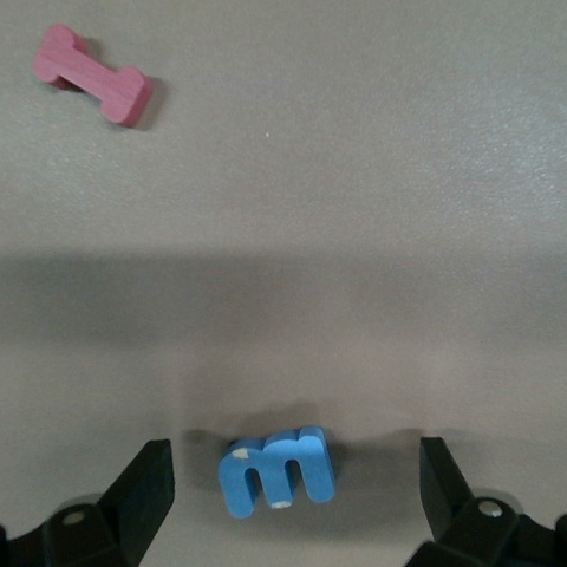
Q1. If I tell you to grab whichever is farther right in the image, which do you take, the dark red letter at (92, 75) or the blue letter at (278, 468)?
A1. the blue letter

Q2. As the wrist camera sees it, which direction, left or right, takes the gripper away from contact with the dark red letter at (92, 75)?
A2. right

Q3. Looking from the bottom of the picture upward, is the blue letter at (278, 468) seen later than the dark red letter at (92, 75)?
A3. no

